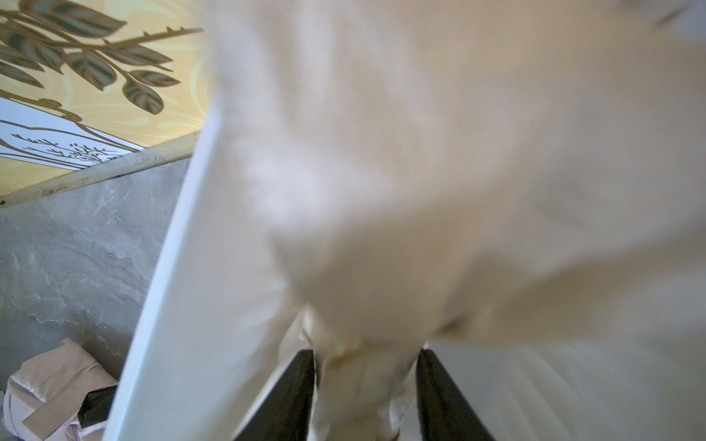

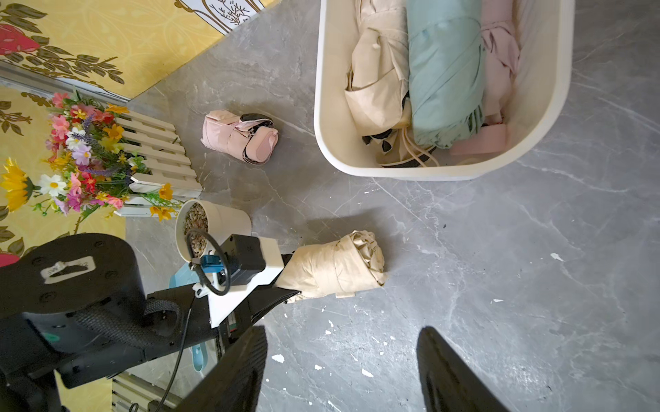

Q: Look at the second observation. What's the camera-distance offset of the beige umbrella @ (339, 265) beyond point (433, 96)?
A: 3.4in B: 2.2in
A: A
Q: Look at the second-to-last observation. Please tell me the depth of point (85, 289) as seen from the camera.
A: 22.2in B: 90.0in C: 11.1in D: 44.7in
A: C
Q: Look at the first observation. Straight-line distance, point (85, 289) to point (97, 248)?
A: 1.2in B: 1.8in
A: B
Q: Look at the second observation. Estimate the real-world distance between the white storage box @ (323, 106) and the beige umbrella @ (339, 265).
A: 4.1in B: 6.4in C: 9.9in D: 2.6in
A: B
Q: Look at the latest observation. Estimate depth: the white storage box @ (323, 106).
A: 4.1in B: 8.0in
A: B
